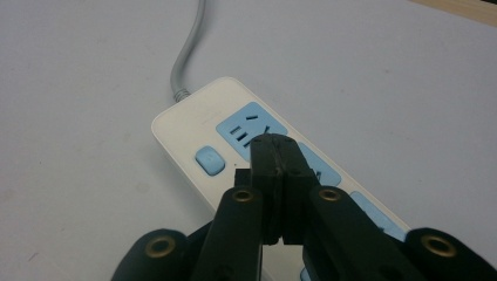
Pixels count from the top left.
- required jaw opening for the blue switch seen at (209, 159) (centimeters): 1.2
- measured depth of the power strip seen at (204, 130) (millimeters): 161
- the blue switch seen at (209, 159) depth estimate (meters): 0.149
